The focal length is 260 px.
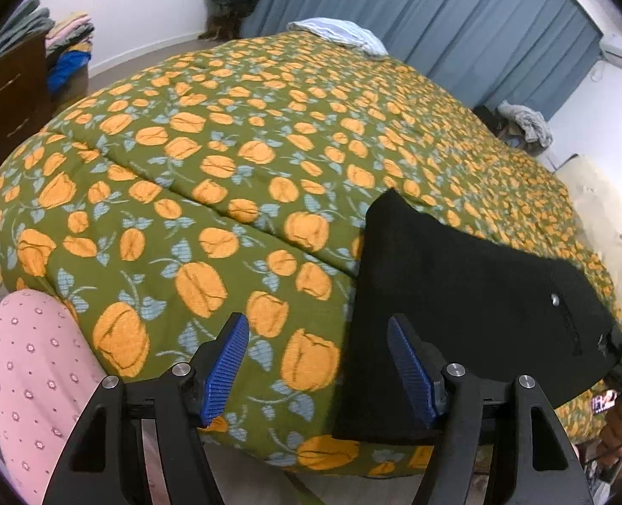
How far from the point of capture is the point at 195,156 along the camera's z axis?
27.5 cm

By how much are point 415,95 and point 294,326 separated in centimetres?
106.7

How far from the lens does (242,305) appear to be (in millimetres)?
194

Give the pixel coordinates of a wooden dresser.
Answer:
(12, 97)

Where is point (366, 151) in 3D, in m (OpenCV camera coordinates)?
(0.094, -0.171, 0.413)

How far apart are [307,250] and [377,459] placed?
0.221 meters

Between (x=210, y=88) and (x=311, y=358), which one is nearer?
(x=311, y=358)

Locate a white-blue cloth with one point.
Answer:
(337,34)

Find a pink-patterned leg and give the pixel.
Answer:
(37, 376)

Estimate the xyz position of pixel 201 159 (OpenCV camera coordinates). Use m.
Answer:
(-0.130, -0.110, 0.276)

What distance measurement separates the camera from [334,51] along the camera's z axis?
859 mm

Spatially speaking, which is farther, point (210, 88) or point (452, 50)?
point (452, 50)

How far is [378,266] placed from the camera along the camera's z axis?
0.248m

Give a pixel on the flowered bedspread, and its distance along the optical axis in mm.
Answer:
(236, 148), 310 mm

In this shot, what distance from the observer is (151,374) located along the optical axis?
0.147 m

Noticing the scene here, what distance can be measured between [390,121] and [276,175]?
16.66 inches

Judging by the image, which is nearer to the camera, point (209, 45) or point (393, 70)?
point (393, 70)

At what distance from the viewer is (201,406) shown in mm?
61

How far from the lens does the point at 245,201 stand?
0.260 m

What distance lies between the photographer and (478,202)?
0.557m

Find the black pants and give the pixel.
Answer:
(460, 304)

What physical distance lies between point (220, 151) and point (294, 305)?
0.212m
